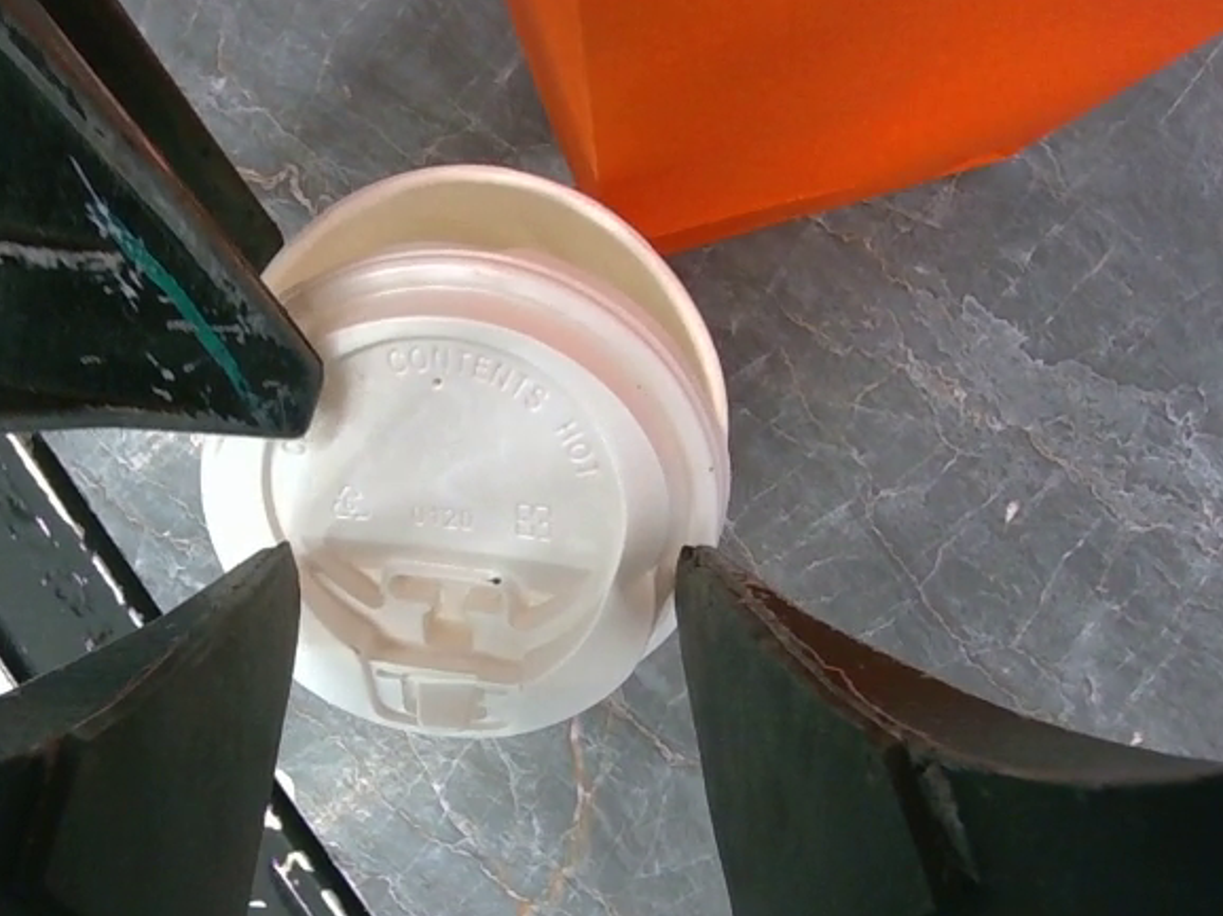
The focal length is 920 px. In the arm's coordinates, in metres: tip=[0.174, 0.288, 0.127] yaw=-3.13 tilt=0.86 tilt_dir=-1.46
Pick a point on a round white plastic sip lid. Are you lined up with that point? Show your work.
Round white plastic sip lid: pixel (496, 489)
Spot straight below the gripper: (485, 565)
Gap right in the picture ≈ 0.002 m
Gap up in the picture ≈ 0.013 m
Picture right, in the arm's axes = (cos(yaw), sin(yaw)) = (cos(-3.13), sin(-3.13)) = (-1.000, -0.012)
Picture up, in the arm's axes = (-sin(yaw), cos(yaw)) = (0.012, -1.000)
Move = gap right × picture right + gap up × picture up = 0.002 × (-1.000, -0.012) + 0.013 × (0.012, -1.000) = (-0.002, -0.013) m
Target = tip + move = (0.174, 0.288) + (-0.002, -0.013) = (0.172, 0.275) m
Distance to move = √((-0.002)² + (-0.013)²) = 0.013 m
Lined up (within 0.02 m)? 0.013 < 0.02, so yes
